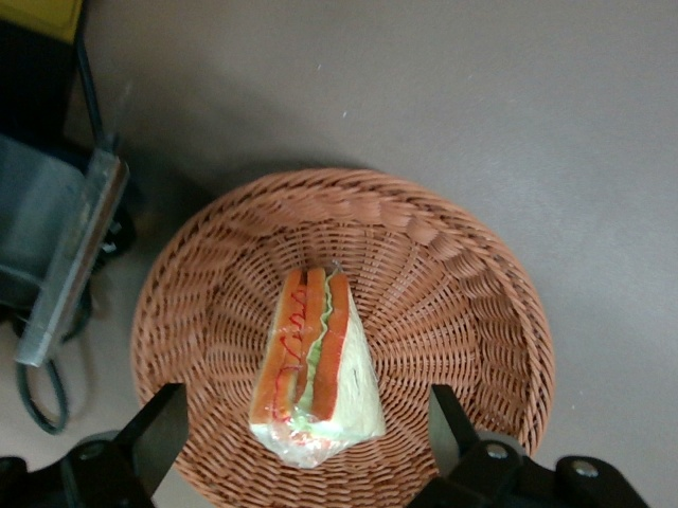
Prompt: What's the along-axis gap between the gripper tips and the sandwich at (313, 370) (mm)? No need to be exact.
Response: 64 millimeters.

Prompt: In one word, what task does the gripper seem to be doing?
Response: Grasping

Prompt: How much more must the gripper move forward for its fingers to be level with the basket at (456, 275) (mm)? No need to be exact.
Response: 136 millimeters.

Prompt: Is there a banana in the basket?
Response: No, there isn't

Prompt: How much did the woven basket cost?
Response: Can't tell from the photo

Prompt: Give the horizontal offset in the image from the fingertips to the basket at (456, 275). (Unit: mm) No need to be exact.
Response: Right: 95 millimeters.

